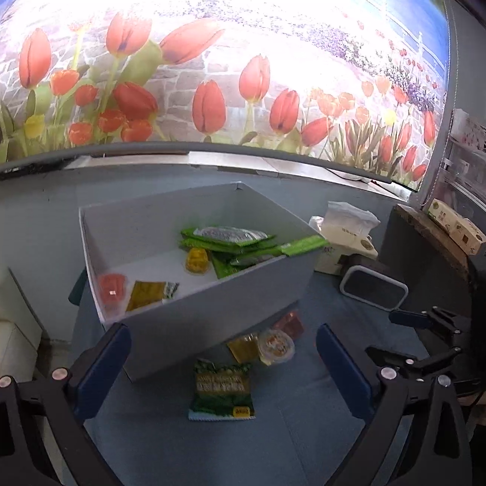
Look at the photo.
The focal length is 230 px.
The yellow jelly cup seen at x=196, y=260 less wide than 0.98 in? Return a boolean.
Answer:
false
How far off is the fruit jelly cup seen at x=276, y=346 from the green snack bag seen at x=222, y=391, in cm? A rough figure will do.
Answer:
about 8 cm
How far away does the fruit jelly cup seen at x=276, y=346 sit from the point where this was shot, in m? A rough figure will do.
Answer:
about 0.26 m
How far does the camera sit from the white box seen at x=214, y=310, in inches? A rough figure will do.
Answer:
about 9 in
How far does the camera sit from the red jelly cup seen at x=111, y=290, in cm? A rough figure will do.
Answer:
about 30 cm
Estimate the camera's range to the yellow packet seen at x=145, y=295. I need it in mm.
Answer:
about 302 mm
